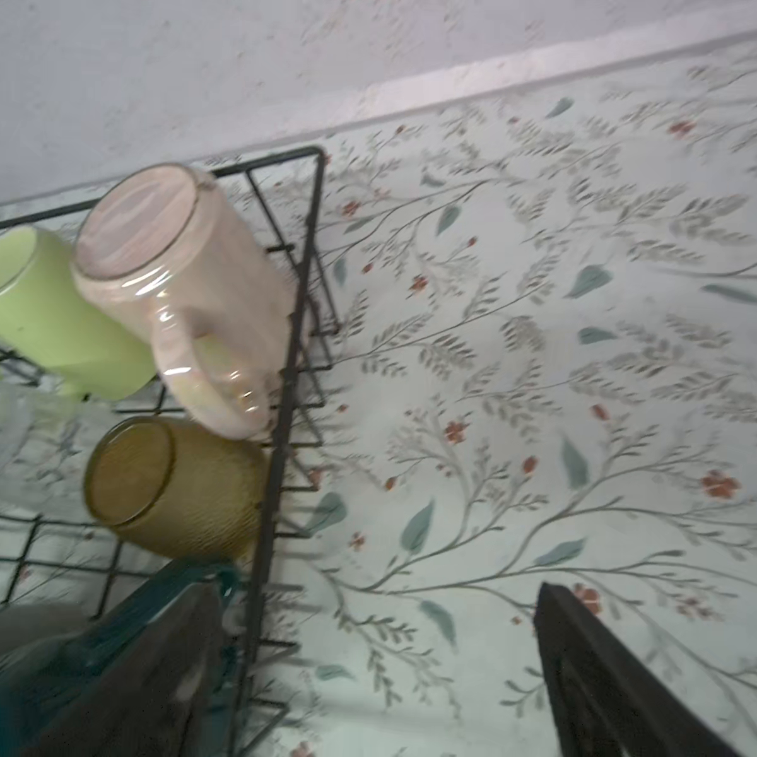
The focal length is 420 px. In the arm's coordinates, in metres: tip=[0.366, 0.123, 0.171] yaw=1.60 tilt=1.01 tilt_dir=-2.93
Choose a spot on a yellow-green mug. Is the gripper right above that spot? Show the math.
Yellow-green mug: at (24, 301)
Where the gripper would land: (464, 623)
Offset right in the image ≈ -0.230 m
Offset up in the image ≈ 0.154 m
Image right, in the arm's axes = (cos(yaw), sin(yaw)) = (cos(1.60), sin(1.60)) = (-0.029, 1.000)
Image up, in the arm's axes = (-sin(yaw), cos(yaw)) = (-1.000, -0.029)
Move = offset right × image right + offset up × image up = -0.230 × (-0.029, 1.000) + 0.154 × (-1.000, -0.029) = (-0.147, -0.234) m
Goal = tip + move = (0.366, 0.123) + (-0.147, -0.234) = (0.219, -0.111) m
Length of the move = √((-0.147)² + (-0.234)²) = 0.276 m
Lined up (within 0.02 m)? 0.276 ≥ 0.02, so no
